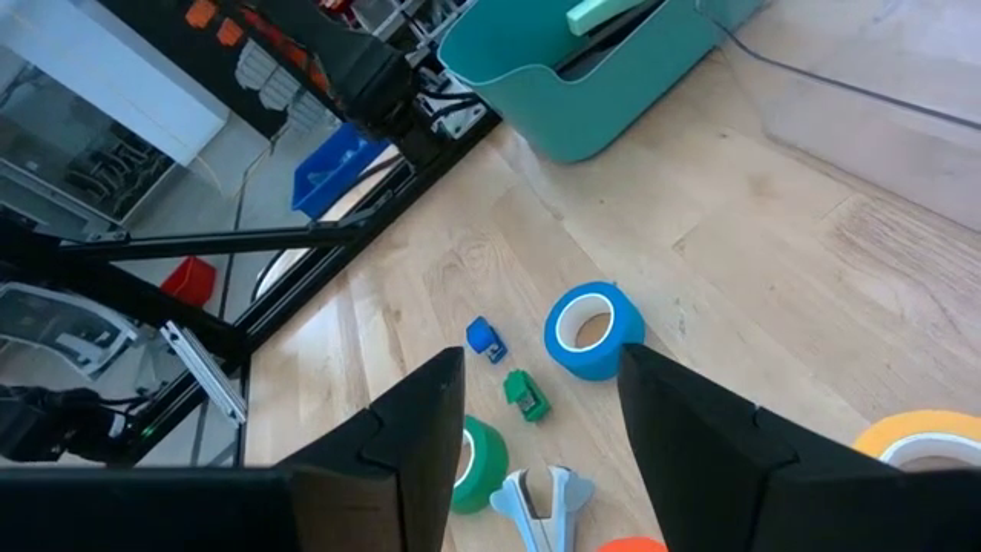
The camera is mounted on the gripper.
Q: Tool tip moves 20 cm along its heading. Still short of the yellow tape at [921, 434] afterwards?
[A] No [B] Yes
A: A
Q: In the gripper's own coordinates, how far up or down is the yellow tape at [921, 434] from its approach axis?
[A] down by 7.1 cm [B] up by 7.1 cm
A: A
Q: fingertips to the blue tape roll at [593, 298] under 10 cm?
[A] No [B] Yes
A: A
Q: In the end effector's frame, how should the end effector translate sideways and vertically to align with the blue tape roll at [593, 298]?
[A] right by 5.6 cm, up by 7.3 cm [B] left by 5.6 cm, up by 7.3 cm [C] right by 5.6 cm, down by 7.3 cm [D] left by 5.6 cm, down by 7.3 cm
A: C
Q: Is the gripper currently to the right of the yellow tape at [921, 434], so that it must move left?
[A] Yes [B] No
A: B
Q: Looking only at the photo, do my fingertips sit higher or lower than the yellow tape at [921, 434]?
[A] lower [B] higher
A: B
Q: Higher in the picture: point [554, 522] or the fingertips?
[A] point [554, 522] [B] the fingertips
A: B
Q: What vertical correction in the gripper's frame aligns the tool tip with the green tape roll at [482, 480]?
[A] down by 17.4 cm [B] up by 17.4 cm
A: A
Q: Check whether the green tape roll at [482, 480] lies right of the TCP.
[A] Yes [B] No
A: B
